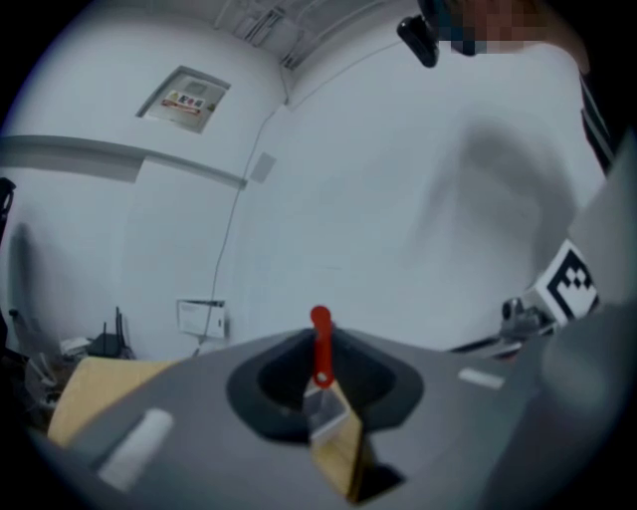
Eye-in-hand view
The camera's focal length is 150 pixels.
What is the distance between the camera and the spot at (408, 234), in inches? A rough figure will do. Just the number.

12

How far from the camera would you say the spot at (326, 232) is, in inches? A rough figure will do. Just the number.

19

How far back from the spot at (454, 199) is the spot at (238, 128) along the optical axis, in inches? A rough figure will do. Just the number.

21

